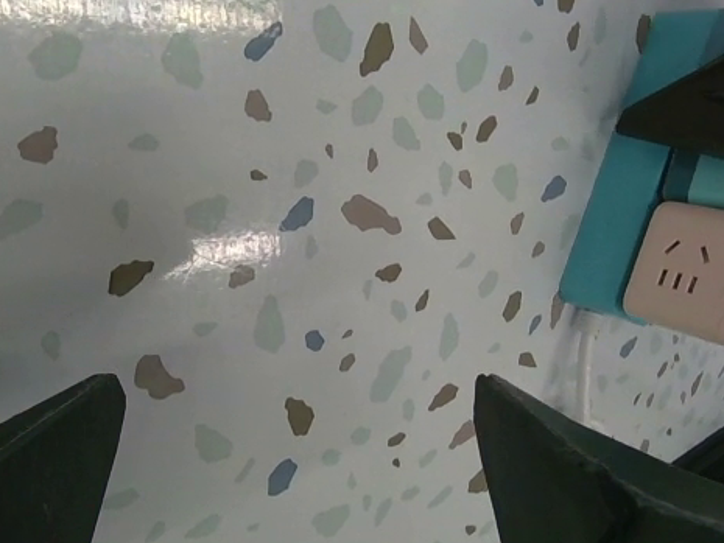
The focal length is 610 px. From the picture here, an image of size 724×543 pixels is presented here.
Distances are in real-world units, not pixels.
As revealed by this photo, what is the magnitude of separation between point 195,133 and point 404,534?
21.5 cm

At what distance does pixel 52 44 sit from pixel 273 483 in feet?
0.557

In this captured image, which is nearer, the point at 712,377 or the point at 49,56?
the point at 49,56

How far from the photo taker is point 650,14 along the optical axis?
319 millimetres

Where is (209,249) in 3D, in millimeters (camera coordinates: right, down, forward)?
(-49, -7, 194)

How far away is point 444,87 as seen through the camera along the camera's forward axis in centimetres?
24.2

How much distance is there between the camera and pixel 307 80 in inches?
7.98

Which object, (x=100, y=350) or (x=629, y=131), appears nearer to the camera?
(x=100, y=350)

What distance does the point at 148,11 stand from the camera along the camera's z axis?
0.166 m

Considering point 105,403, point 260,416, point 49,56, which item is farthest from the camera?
point 260,416

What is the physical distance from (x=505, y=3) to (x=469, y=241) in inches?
3.90

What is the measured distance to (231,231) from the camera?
0.648 ft

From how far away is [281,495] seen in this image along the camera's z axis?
238 mm

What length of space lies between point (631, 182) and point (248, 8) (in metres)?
0.217

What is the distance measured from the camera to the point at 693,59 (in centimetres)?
30.8

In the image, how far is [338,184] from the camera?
0.221 m

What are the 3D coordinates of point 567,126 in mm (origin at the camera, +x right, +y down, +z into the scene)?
(98, -69, 298)

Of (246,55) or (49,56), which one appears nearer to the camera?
(49,56)

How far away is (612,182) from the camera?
31.9cm

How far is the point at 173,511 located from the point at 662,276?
0.791 ft

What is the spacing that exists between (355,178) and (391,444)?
0.402 feet

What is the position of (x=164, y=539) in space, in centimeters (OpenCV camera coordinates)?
(-7.0, 9.5, 20.9)

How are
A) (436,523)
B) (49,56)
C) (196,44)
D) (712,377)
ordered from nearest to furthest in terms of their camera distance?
(49,56) → (196,44) → (436,523) → (712,377)
